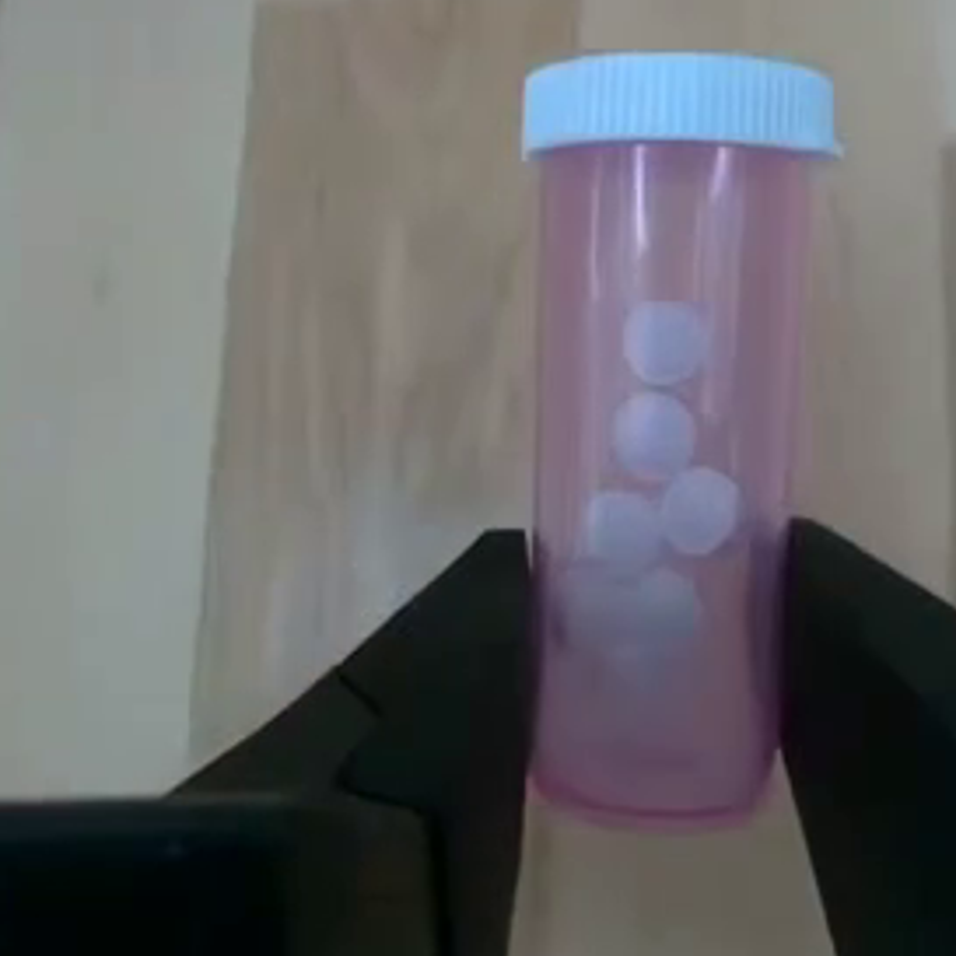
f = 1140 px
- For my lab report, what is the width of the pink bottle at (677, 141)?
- Approximately 0.8 inches
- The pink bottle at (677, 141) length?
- Approximately 2.4 inches
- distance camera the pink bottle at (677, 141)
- Approximately 3.4 inches
